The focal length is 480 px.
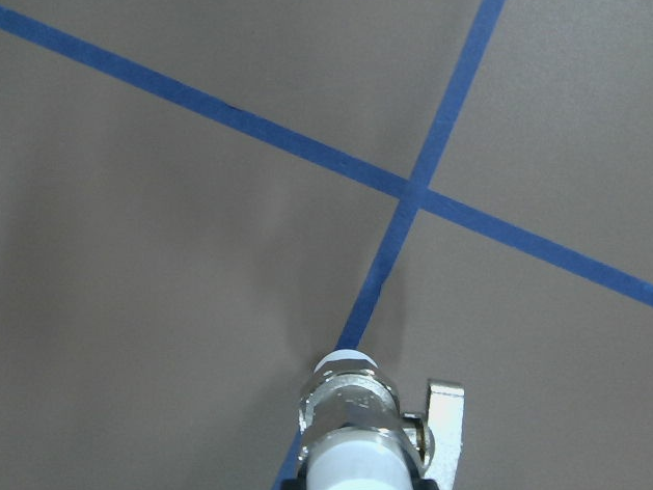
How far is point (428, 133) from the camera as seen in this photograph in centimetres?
23.0

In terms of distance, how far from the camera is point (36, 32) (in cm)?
22.4

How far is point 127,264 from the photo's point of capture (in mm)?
236

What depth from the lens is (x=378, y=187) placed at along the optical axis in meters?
0.233

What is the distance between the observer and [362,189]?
0.764ft

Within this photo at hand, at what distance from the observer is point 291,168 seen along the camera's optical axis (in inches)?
9.11

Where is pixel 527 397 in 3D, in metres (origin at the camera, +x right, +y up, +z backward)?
(0.102, -0.077, -0.244)

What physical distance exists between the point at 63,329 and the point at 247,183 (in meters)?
0.118

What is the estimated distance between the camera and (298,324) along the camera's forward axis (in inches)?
9.42

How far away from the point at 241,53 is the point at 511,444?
23.5 cm

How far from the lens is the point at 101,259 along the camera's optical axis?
0.236m

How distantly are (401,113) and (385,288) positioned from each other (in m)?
0.084

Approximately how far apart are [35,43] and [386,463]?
0.776 ft

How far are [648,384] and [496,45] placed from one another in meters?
0.186

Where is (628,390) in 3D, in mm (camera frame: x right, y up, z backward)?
(153, -74, -244)

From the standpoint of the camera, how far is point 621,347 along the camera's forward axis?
0.793ft

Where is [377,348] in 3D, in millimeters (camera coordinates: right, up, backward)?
(25, -52, -241)

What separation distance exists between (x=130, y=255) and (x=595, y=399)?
0.244 m
